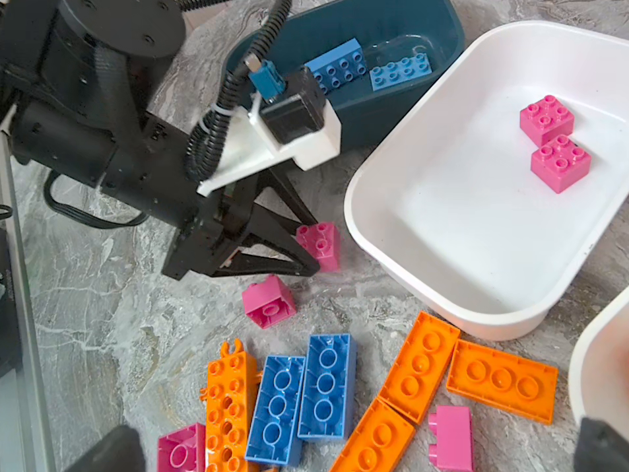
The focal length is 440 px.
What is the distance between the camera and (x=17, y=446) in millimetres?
409

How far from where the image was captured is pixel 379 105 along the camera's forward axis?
379mm

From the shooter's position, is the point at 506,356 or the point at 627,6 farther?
the point at 627,6

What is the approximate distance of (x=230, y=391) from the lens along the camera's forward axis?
0.337 m

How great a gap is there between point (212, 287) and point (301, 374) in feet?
0.423

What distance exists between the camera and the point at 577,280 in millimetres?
303

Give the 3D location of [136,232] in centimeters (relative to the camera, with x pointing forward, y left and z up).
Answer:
(49.0, 18.5, 0.7)

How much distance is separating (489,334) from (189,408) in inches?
9.23

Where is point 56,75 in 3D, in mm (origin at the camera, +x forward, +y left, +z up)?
(221, 124, 74)

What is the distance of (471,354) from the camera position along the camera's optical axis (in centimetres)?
29.8

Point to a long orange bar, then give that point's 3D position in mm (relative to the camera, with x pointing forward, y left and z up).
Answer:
(228,425), at (332, 59, -123)

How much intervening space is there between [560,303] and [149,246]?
382mm

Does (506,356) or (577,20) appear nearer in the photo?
(506,356)

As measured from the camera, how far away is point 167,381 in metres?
0.385

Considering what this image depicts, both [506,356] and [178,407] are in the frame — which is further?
[178,407]

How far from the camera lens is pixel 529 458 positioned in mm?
267

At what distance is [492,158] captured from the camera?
1.224 feet

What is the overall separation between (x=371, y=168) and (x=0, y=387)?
39.0cm
